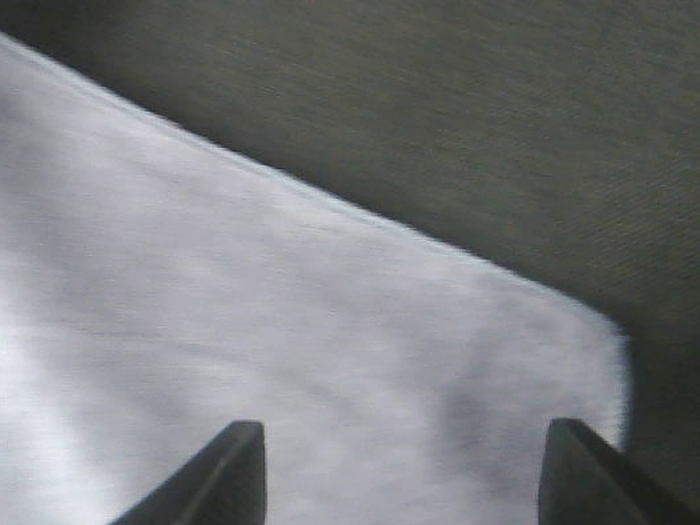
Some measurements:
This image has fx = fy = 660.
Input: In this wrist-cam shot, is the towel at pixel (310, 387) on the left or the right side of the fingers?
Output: Left.
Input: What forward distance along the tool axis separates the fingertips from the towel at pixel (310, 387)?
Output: 8.6 cm.
